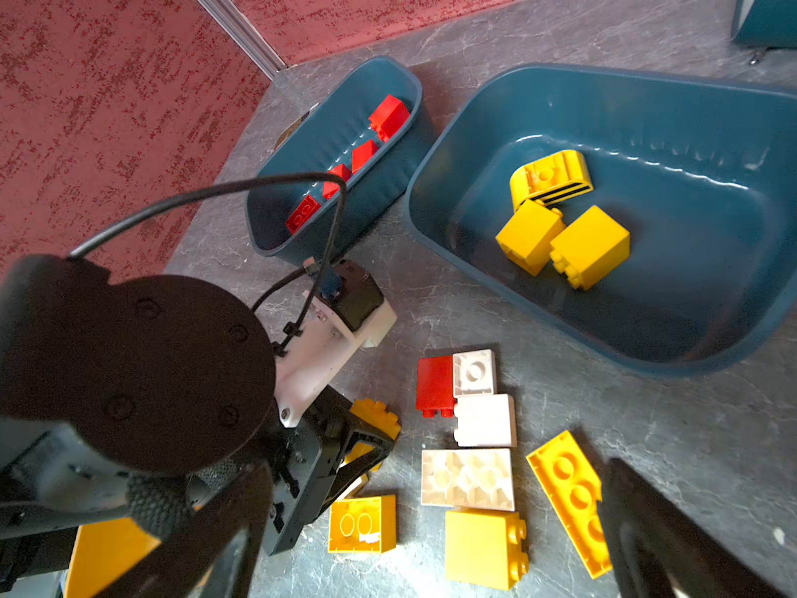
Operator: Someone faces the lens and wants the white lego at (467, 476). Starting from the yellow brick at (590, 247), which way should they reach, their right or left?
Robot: Right
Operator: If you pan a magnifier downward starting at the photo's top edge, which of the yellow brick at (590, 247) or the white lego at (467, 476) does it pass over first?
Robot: The yellow brick
